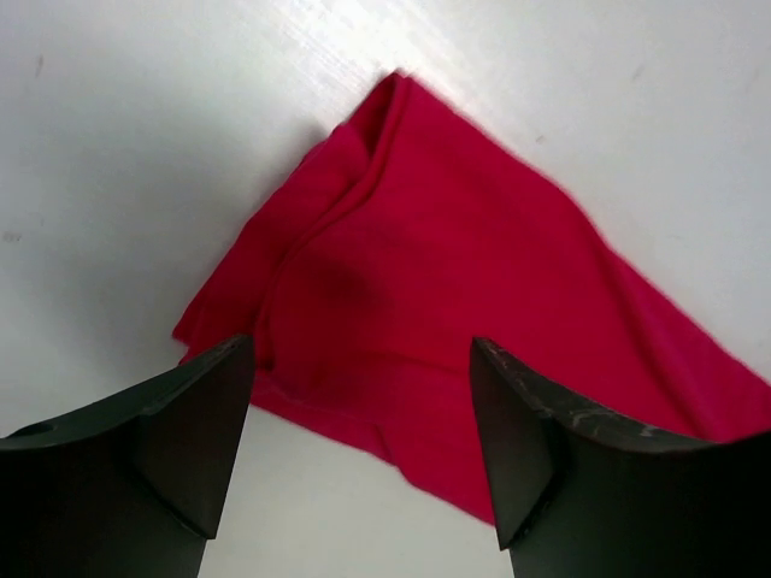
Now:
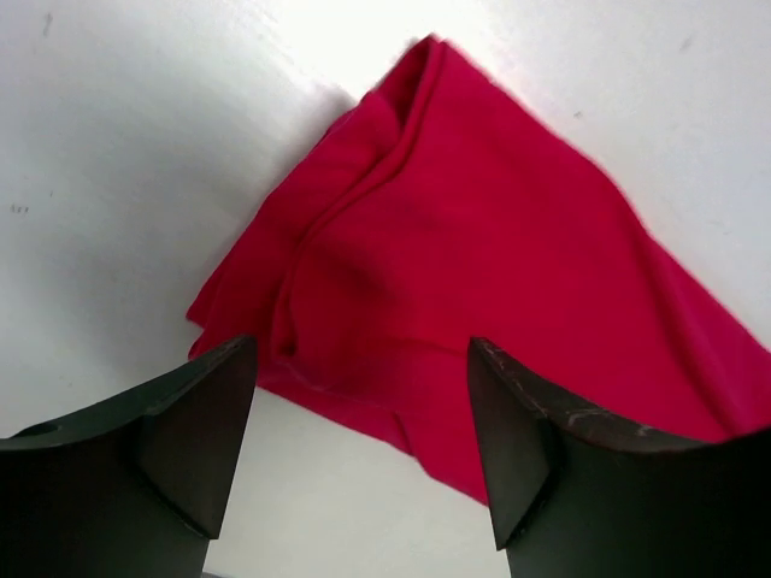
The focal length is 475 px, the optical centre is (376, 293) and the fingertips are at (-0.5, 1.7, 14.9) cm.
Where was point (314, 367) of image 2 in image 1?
[295, 381]
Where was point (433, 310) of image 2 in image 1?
[408, 326]
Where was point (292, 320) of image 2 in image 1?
[271, 338]
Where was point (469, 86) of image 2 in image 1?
[433, 115]
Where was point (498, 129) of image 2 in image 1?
[462, 156]
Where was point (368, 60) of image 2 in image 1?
[338, 93]
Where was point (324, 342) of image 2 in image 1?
[304, 357]
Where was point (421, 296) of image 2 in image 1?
[396, 314]
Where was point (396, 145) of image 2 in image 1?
[367, 171]
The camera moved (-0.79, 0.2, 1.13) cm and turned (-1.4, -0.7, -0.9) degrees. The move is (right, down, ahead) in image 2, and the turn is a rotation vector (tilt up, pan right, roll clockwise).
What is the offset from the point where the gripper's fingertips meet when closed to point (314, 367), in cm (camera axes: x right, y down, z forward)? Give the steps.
In image 1: (295, 381)
Lens distortion: small
With the camera's turn undone = (295, 381) rotated by (1.4, 0.7, 0.9) degrees = (300, 368)
Parallax in x = 300 - 314 = -14 px
Pixels from centre = 300 - 376 = -76 px
Depth = (focal length * move right - pixels from centre * move ahead) / parallax = (475 * (-0.79) - (-76) * 1.13) / (-14) = (-375.25 - (-85.88)) / (-14) = -289.37 / (-14) = 20.7 cm
Right of the camera = (x - centre x) * depth / focal length = (314 - 376) * 20.7 / 475 = -2.7 cm
Down from the camera = (y - centre y) * depth / focal length = (367 - 293) * 20.7 / 475 = 3.2 cm
From the fingertips = (right, down, depth) - fingertips = (-2.7, 3.2, 20.7) - (-0.5, 1.7, 14.9) = (-2.2, 1.5, 5.8) cm
Would closing now pinch that exact spot? no
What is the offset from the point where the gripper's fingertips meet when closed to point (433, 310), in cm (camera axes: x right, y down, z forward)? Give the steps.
In image 1: (408, 326)
Lens distortion: small
With the camera's turn undone = (408, 326) rotated by (1.4, 0.7, 0.9) degrees = (413, 315)
Parallax in x = 413 - 433 = -20 px
Pixels from centre = 413 - 376 = 37 px
Depth = (focal length * move right - pixels from centre * move ahead) / parallax = (475 * (-0.79) - 37 * 1.13) / (-20) = (-375.25 - 41.81) / (-20) = -417.06 / (-20) = 20.9 cm
Right of the camera = (x - centre x) * depth / focal length = (433 - 376) * 20.9 / 475 = 2.5 cm
Down from the camera = (y - centre y) * depth / focal length = (310 - 293) * 20.9 / 475 = 0.7 cm
From the fingertips = (right, down, depth) - fingertips = (2.5, 0.7, 20.9) - (-0.5, 1.7, 14.9) = (3.0, -1.0, 6.0) cm
Would closing now pinch that exact spot? no
